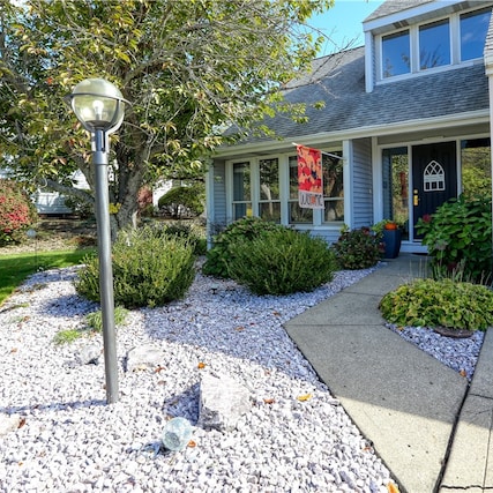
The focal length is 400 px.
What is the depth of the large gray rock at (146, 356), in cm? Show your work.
Edge pixels: (125, 359), (163, 355)
Physical size: about 31.2 cm
Size in the image = sqrt((163 - 125)^2 + (359 - 355)^2) = 38 px
Distance = focal length * physical size / size in the image = 400 * 31.2 / 38 = 328.4 cm
